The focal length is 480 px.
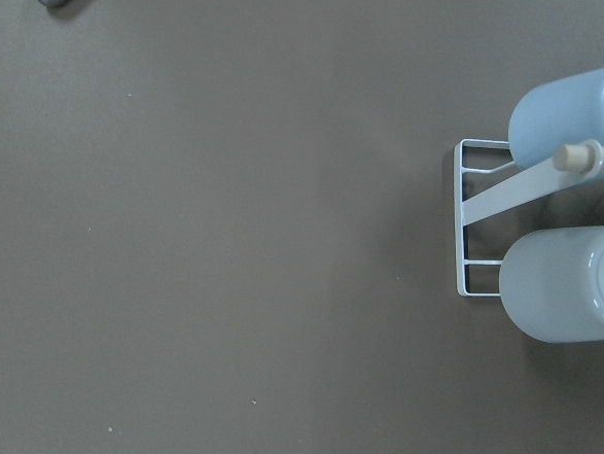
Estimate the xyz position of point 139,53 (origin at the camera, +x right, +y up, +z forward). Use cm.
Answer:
(-13.9, 14.9, 41.0)

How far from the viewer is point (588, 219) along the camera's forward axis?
411mm

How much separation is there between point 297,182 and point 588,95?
0.215m

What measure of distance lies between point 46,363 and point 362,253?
0.259 meters

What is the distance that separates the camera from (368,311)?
38.7 cm

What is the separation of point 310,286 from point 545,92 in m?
0.218

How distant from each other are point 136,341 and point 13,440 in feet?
0.366

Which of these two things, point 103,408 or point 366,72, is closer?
point 103,408

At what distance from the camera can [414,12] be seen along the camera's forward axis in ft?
1.418

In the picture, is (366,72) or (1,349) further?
(366,72)

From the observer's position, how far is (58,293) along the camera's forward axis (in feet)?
1.226

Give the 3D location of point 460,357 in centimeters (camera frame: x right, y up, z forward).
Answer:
(12.8, -10.6, 38.6)

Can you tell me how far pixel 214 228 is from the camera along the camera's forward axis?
0.390 m

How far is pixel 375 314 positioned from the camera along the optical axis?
0.387 metres

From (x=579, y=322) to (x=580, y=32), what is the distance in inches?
12.38

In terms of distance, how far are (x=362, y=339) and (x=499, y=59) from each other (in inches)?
10.96

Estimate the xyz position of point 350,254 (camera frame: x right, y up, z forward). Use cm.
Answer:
(4.0, -2.3, 39.4)

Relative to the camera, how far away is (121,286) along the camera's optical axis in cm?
37.8

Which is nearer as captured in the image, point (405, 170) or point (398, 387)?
point (398, 387)

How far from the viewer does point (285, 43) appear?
420mm

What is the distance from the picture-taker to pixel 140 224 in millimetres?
387
